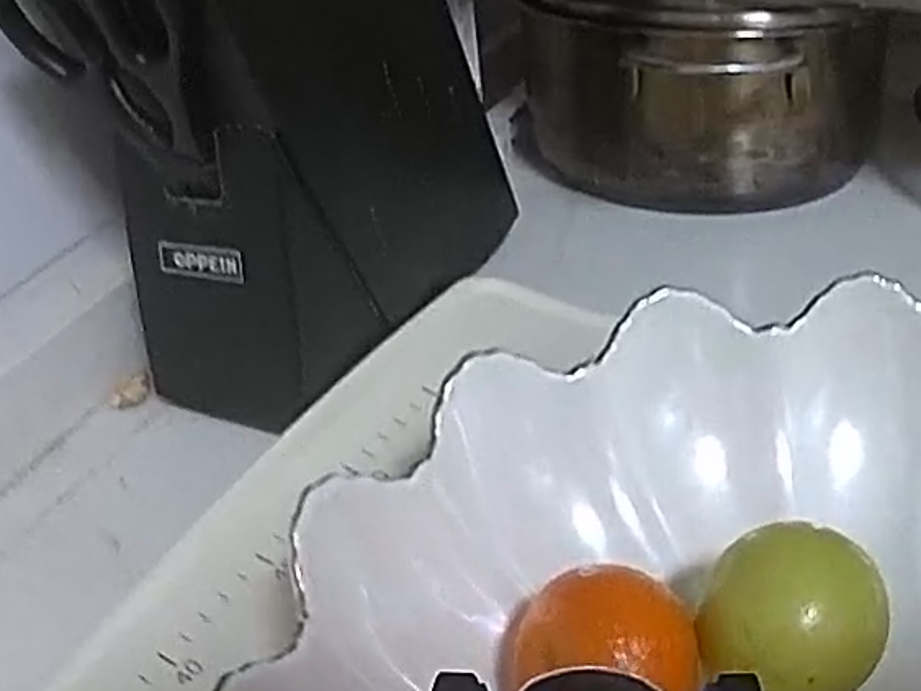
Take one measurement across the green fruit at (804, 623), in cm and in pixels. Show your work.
Physical size ≈ 4.7 cm
Edges: (716, 563), (872, 669)
Apparent size = sqrt((872 - 716)^2 + (669 - 563)^2) = 189 px
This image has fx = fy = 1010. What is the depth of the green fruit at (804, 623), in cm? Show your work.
Depth = focal length * physical size / apparent size = 1010 * 4.7 / 189 = 25.1 cm
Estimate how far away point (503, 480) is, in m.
0.270
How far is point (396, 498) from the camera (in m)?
0.251
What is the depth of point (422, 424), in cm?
35.5
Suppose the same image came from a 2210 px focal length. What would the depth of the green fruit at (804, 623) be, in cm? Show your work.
Depth = focal length * physical size / apparent size = 2210 * 4.7 / 189 = 55.0 cm
